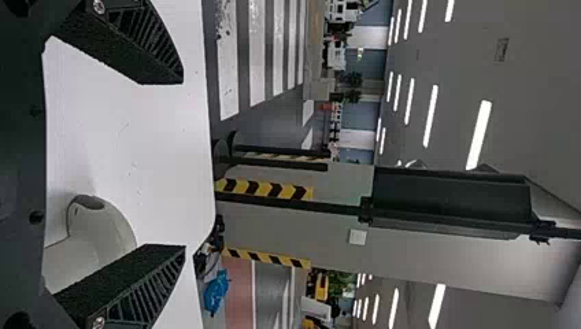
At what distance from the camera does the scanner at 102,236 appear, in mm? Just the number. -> 261
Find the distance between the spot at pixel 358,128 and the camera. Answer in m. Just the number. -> 13.824
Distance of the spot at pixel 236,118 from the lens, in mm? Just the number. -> 2734
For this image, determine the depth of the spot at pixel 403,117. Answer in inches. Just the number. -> 340.7
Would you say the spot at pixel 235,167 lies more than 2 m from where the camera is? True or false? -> true
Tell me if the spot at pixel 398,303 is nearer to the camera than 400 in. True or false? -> true
